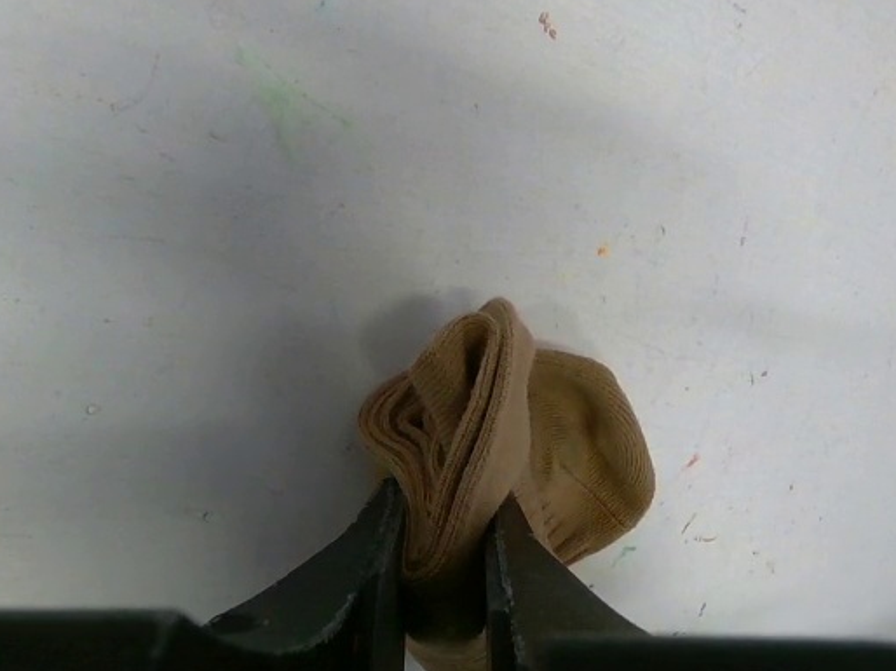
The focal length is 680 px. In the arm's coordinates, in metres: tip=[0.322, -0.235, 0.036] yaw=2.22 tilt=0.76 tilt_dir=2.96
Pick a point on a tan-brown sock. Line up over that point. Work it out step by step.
Tan-brown sock: pixel (488, 420)
Where the gripper would land: (396, 454)
Error right in the picture ≈ 0.001 m
Error up in the picture ≈ 0.022 m
Picture right, in the arm's axes = (cos(yaw), sin(yaw)) = (cos(2.22), sin(2.22)) = (-0.605, 0.797)
Picture up, in the arm's axes = (-sin(yaw), cos(yaw)) = (-0.797, -0.605)
Move = error right × picture right + error up × picture up = 0.001 × (-0.605, 0.797) + 0.022 × (-0.797, -0.605) = (-0.018, -0.013) m
Goal = tip + move = (0.322, -0.235) + (-0.018, -0.013) = (0.304, -0.248) m
Distance to move = √((-0.018)² + (-0.013)²) = 0.022 m
Lined up already (within 0.02 m)? 0.022 ≥ 0.02, so no
